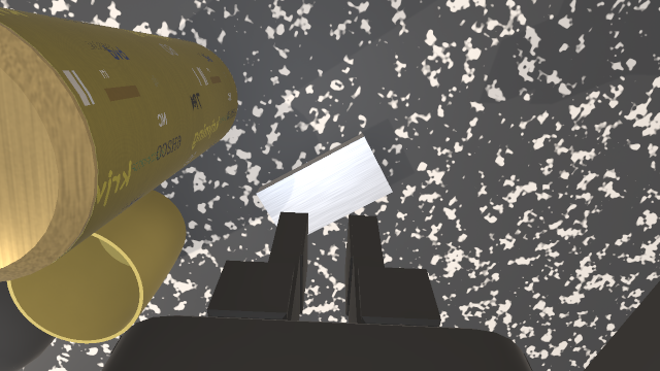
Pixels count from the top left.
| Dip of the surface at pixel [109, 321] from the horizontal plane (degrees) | 90 |
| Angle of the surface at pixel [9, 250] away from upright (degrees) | 90 |
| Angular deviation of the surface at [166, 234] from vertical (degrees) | 2 |
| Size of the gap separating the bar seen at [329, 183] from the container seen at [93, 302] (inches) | 1.8 |
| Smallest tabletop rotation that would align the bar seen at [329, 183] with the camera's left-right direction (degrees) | 28 |
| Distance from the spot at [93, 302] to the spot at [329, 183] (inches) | 5.0 |
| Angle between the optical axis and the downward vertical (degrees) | 17 |
